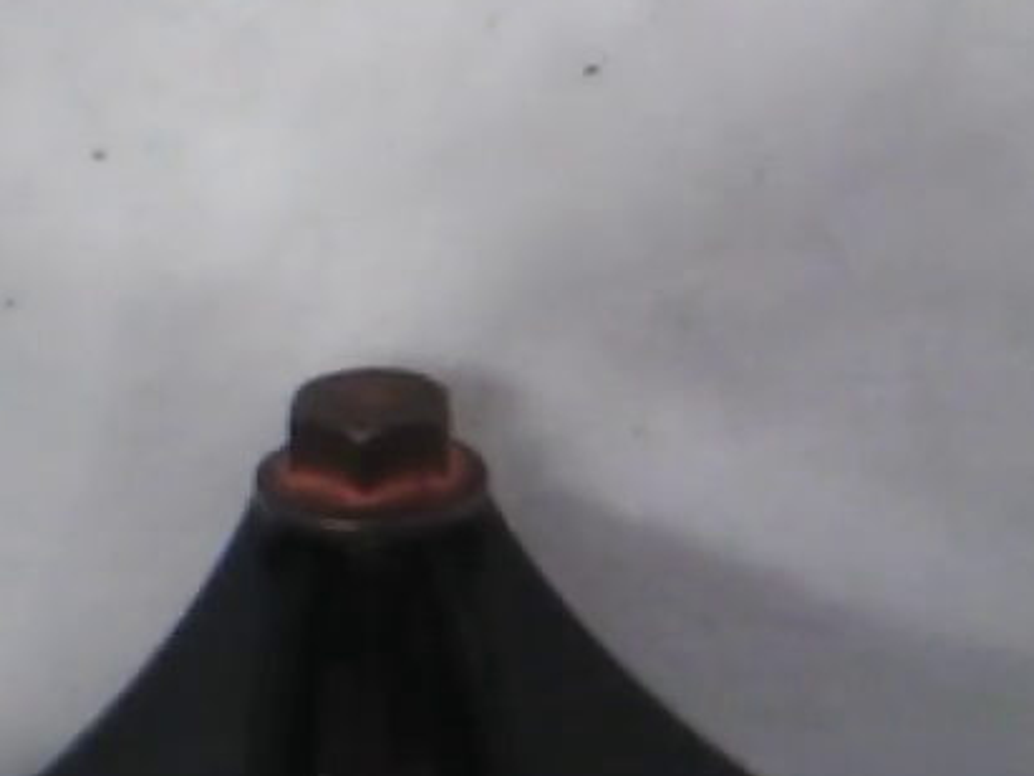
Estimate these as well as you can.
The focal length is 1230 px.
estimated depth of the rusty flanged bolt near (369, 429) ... 10 cm
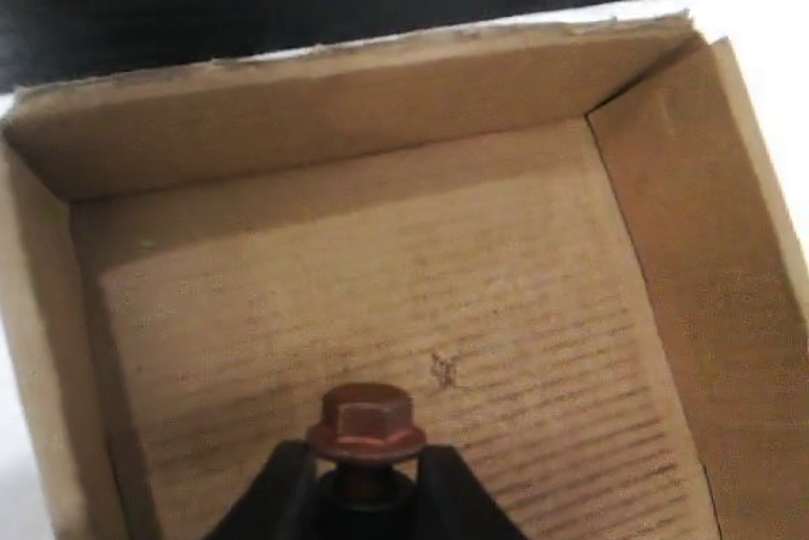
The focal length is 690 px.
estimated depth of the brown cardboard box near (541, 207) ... 18 cm
